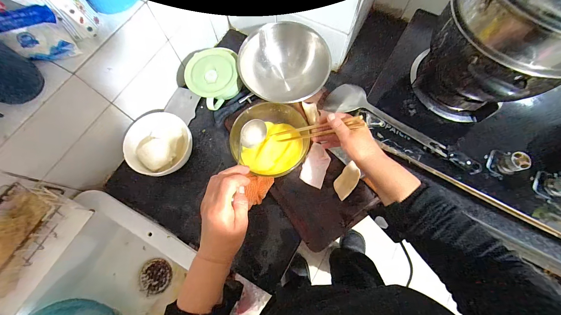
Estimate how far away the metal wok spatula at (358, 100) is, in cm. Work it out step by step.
Edges: (325, 97), (480, 165)
Real size ≈ 38.7 cm
Size in the image = √((480 − 325)² + (165 − 97)²) = 169 px
Focal length ≈ 240 px
Depth = focal length × real size / size in the image = 240 × 38.7 / 169 = 55.0 cm
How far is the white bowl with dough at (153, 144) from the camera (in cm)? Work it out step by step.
Edges: (122, 144), (192, 144)
Real size ≈ 17.7 cm
Size in the image = 192 − 122 = 70 px
Depth = focal length × real size / size in the image = 240 × 17.7 / 70 = 60.7 cm
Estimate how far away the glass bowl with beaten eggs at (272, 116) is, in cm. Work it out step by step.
Edges: (224, 124), (308, 124)
Real size ≈ 19.4 cm
Size in the image = 308 − 224 = 84 px
Depth = focal length × real size / size in the image = 240 × 19.4 / 84 = 55.4 cm
